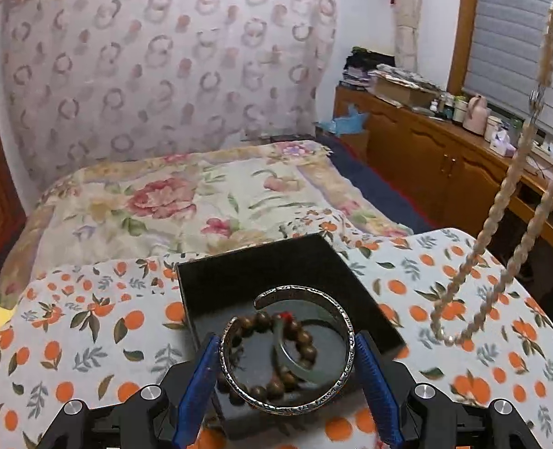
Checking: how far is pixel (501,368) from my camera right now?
Roughly 18.8 centimeters
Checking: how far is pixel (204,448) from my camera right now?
Roughly 14.2 centimeters
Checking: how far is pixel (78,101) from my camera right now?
Roughly 136.5 centimeters
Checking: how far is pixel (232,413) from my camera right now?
Roughly 12.1 centimeters
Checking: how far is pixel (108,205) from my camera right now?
Roughly 88.6 centimeters
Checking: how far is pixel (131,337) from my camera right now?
Roughly 21.1 centimeters
